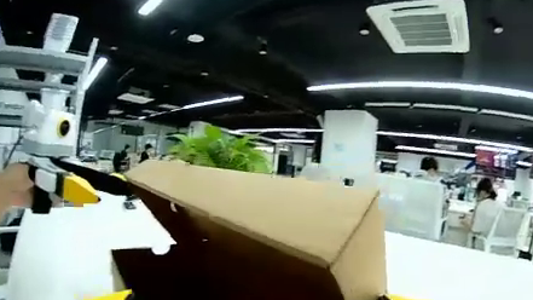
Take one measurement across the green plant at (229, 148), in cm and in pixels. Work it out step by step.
Real size ≈ 30.1 cm
Edge pixels: (179, 141), (263, 153)
Size in the image = √((263 - 179)² + (153 - 141)²) = 85 px
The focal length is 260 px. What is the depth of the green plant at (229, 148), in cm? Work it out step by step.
Distance from the camera = focal length × real size / size in the image = 260 × 30.1 / 85 = 92.1 cm
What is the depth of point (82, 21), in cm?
240.6
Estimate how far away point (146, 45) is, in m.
3.301
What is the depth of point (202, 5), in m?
2.376
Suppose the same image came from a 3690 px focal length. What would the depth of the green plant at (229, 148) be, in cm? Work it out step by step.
Distance from the camera = focal length × real size / size in the image = 3690 × 30.1 / 85 = 1306.7 cm
